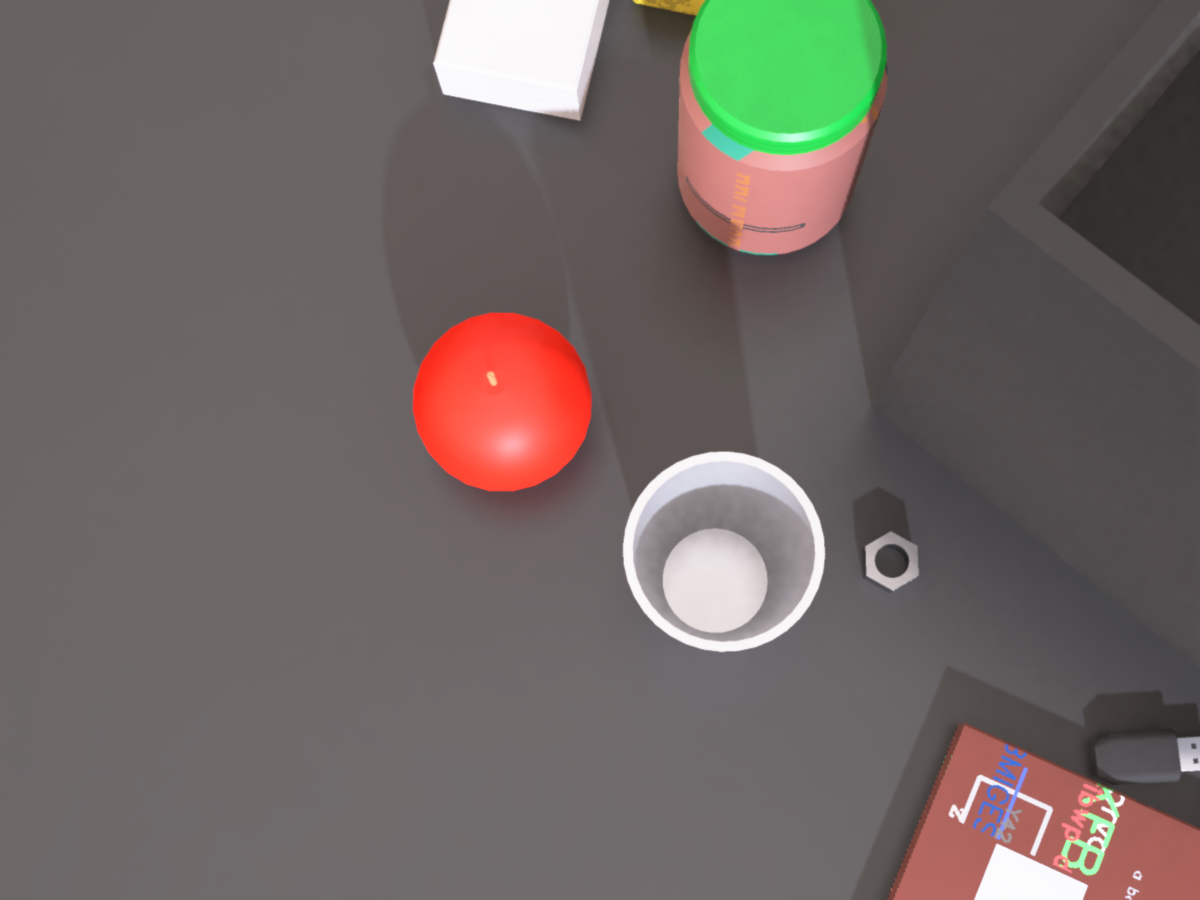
**the camera and the spot at <271, 847> more than 50 inches apart?**
no

**Which is farther out, the nut at pixel <900, 546> or the jar at pixel <777, 117>?**
the nut

**The cup at pixel <724, 551> from the spot at <271, 847>, distance? Report lengths in inches. Round it.**
8 inches

**Who's farther from the camera here, the spot at <908, 9> or the spot at <673, 499>?**
the spot at <908, 9>

